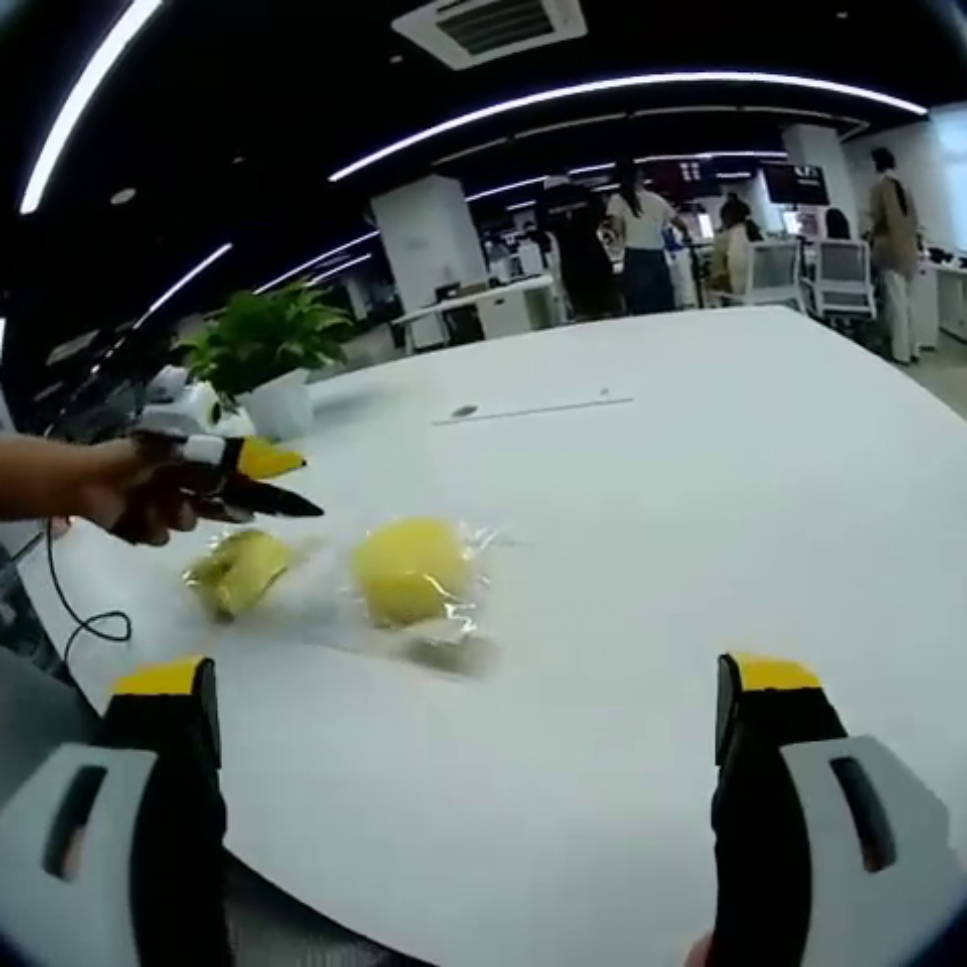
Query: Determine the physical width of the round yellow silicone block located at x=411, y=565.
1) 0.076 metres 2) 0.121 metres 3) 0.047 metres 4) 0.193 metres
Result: 1
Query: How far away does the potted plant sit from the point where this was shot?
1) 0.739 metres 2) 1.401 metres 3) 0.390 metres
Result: 1
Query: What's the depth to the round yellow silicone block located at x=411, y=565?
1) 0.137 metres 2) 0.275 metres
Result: 2
